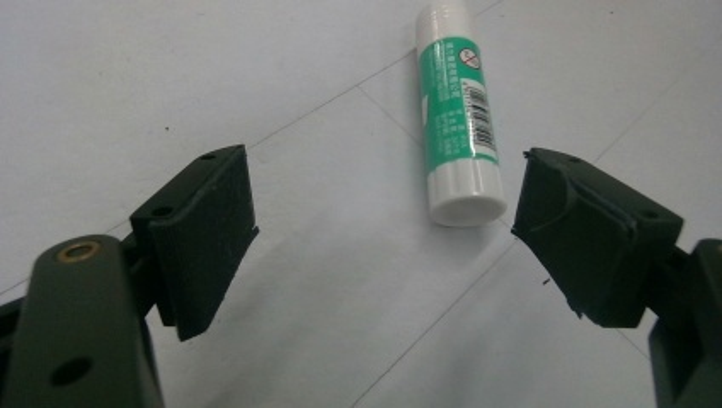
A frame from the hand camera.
In camera coordinates, the green label near [458, 111] has a depth of 13 cm.
In the depth comparison of the spot at pixel [397, 39] and the spot at pixel [232, 198], the closer one is the spot at pixel [232, 198].
The camera's distance to the spot at pixel [622, 143] comes out to 16 cm.
Relative to the camera, the spot at pixel [332, 300] sits at a depth of 12 cm.
From the camera's viewpoint, the farther of the spot at pixel [496, 50] and the spot at pixel [457, 60] is the spot at pixel [496, 50].
The direct distance between the green label near [458, 111] and the spot at pixel [622, 143] works out to 9 cm.
From the viewpoint of this photo, the spot at pixel [411, 150] is 15 cm away.
